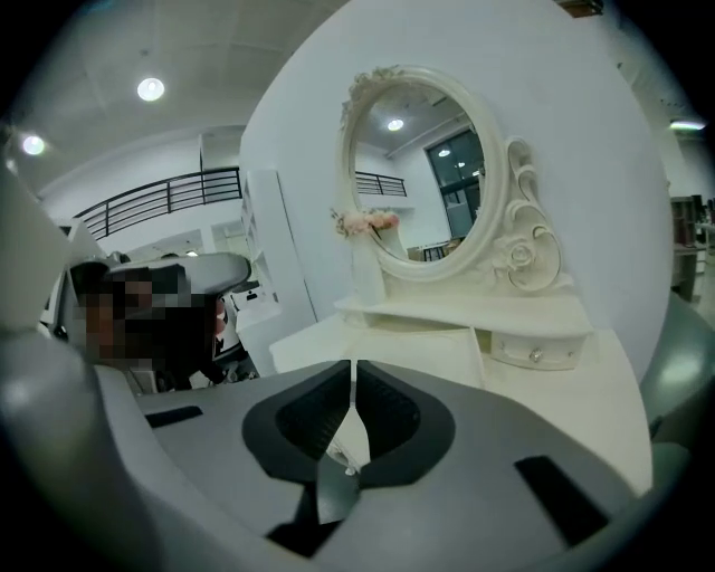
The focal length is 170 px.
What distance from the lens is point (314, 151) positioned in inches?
26.99

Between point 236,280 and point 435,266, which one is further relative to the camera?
point 435,266

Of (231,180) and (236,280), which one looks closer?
(236,280)

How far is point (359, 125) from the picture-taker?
462 mm

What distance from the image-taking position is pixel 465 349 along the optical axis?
237mm

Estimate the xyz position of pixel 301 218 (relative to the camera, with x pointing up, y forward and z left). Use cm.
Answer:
(40.4, 100.8, 35.6)

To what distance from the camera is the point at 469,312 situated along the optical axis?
316 millimetres

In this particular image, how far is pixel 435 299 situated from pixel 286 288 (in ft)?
3.45

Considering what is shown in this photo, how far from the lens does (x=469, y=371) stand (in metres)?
0.19

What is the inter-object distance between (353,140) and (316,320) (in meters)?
1.20

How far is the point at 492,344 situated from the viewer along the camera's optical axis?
261mm

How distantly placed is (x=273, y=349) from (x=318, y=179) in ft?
2.58

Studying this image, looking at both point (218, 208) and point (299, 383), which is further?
point (218, 208)

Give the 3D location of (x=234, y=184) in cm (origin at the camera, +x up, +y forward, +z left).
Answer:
(194.1, 266.2, 246.0)

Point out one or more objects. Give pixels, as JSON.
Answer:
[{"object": "knob", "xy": [536, 353]}]

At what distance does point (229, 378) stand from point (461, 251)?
2.23 m

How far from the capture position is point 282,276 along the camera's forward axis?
1.17 meters

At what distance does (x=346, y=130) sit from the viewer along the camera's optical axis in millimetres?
472
